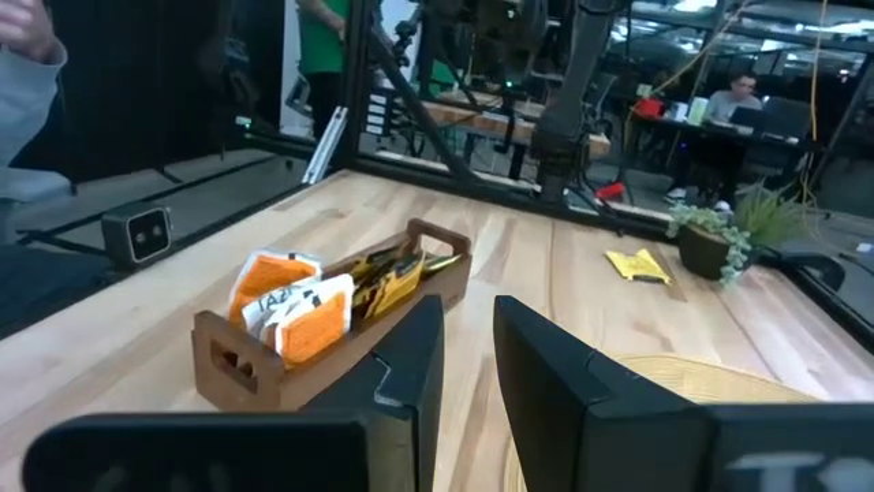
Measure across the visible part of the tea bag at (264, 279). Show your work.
Physical size ≈ 5.5 cm
Endpoints: (229, 303), (303, 254)
Size in pixels = sqrt((303 - 229)^2 + (303 - 254)^2) = 89 px
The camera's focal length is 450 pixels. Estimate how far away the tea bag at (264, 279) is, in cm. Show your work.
Depth = focal length * physical size / size in pixels = 450 * 5.5 / 89 = 27.8 cm
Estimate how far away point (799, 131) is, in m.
3.61
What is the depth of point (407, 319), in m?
0.09
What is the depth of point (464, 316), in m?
0.42
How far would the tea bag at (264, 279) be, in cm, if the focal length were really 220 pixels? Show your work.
Depth = focal length * physical size / size in pixels = 220 * 5.5 / 89 = 13.6 cm
